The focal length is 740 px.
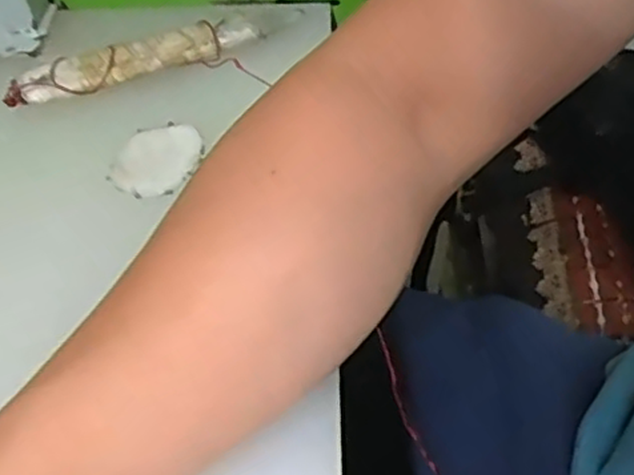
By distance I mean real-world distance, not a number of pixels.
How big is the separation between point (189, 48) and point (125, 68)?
3.7cm

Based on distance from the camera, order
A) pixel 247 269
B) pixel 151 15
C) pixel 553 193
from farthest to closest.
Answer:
1. pixel 553 193
2. pixel 151 15
3. pixel 247 269

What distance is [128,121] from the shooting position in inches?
15.48

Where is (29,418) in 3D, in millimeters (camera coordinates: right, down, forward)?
(-88, 56, 230)

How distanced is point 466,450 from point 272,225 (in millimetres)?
266

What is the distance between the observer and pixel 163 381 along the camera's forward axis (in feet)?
0.795

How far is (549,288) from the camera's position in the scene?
615 millimetres

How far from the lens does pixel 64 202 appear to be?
0.405 metres

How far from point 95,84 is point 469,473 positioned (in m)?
0.320

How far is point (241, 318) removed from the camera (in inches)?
10.01

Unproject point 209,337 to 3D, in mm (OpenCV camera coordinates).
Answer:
(-36, 33, 250)

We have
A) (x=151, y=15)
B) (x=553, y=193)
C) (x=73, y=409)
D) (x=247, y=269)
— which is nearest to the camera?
(x=73, y=409)

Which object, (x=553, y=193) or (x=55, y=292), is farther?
(x=553, y=193)

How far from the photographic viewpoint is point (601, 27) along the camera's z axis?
266 mm

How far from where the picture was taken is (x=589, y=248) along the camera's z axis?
2.021 ft

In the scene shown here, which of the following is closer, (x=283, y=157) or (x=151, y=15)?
(x=283, y=157)

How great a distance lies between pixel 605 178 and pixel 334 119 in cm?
45.6

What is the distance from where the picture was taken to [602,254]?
61.0cm

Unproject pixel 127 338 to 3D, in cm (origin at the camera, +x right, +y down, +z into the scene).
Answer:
(-6.2, 3.3, 24.5)

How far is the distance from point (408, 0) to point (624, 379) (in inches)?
9.37

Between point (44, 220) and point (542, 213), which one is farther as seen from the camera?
point (542, 213)

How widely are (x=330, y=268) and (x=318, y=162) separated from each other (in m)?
0.039

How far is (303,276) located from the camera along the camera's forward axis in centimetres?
26.2
